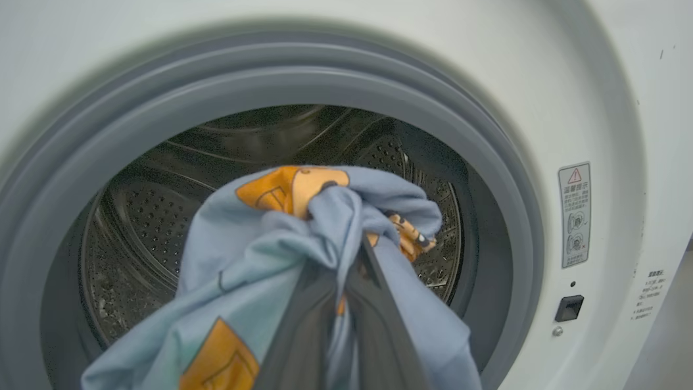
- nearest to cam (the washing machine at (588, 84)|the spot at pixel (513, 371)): The washing machine at (588, 84).
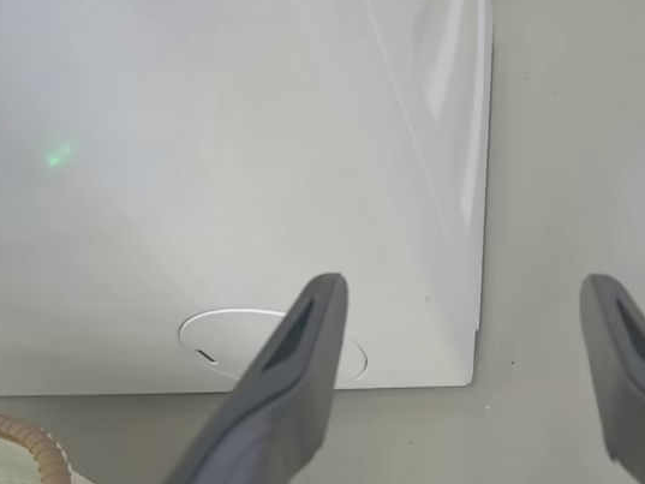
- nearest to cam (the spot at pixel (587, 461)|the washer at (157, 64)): The washer at (157, 64).
